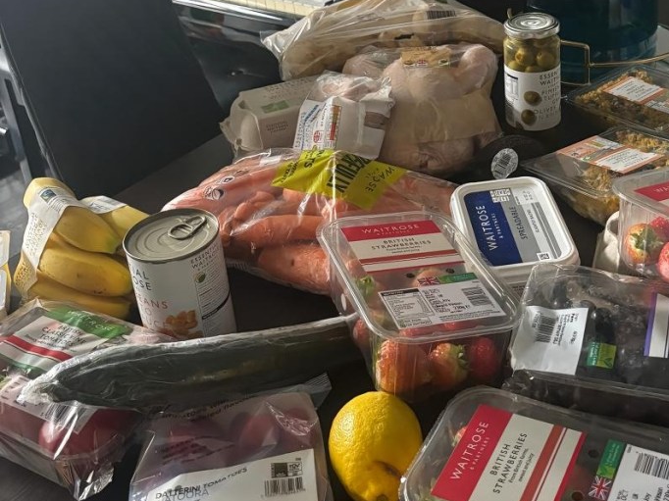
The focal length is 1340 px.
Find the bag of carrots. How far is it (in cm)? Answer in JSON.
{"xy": [300, 206], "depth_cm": 119.0}
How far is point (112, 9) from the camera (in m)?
1.622
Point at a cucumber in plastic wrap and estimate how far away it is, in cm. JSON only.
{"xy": [200, 370], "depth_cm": 100.1}
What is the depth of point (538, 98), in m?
1.338
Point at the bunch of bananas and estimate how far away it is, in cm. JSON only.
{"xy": [79, 255], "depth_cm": 114.7}
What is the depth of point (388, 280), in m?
1.042
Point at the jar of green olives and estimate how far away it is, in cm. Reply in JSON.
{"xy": [532, 72], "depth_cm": 132.1}
